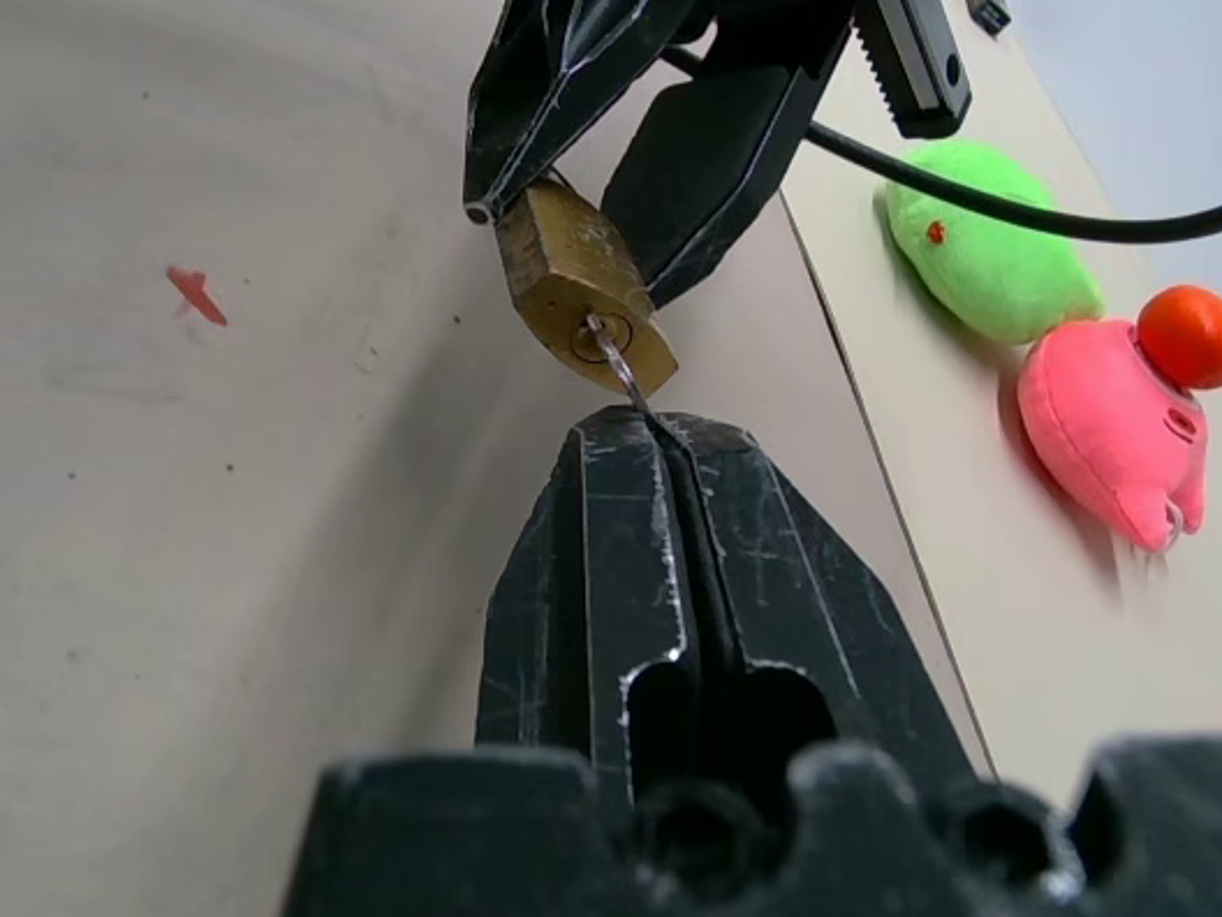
In a horizontally flipped, selfie-style version of this photo, is the green toy near (1014, 281) on the left or right?
=> left
Knock the brass padlock into the green toy near (1014, 281): which way does the green toy near (1014, 281) go on camera, right or left?
=> right
Suppose this picture is shown in an ordinary, unmirrored preview. Does the brass padlock appear on the right or left side of the pink toy near (1121, 436)?
=> left
Suppose someone stood far beyond both objects, looking straight back toward the camera. Which would be nearer to them, the green toy near (1014, 281) or the brass padlock?
=> the green toy
Rotating the picture 90 degrees counterclockwise, which would sit farther left, the green toy near (1014, 281) or the pink toy near (1121, 436)?
=> the green toy
If a function returns true when its first argument is farther from the camera, does `check(the green toy near (1014, 281), the brass padlock)` return true?
=> yes
